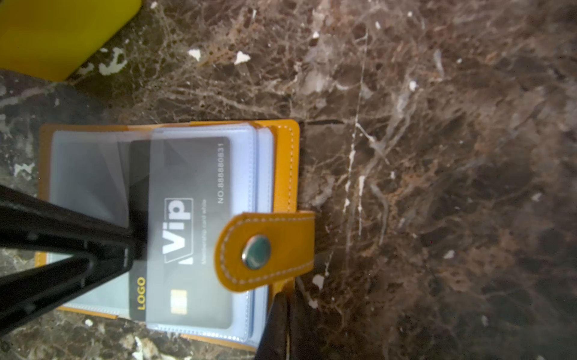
(1) How far into the scene is point (x=377, y=306), counting from the camera?
Solution: 9.1 cm
(2) Checking: how far is point (x=84, y=25) from my camera right now?
Solution: 10.8 cm
(3) Range to point (x=320, y=183)?
Solution: 9.6 cm
(4) how far away is point (x=377, y=306) from point (x=241, y=39)
Solution: 13.9 cm
(5) Compute the depth of point (x=150, y=239) in camera coordinates.
Solution: 10.2 cm
(6) How long would a straight line from point (x=313, y=228) to point (x=408, y=239) be?
Solution: 4.2 cm
(7) Depth to point (x=241, y=39), please.
Solution: 10.6 cm
(8) What distance is point (x=313, y=228) from the camera at?
Solution: 8.6 cm
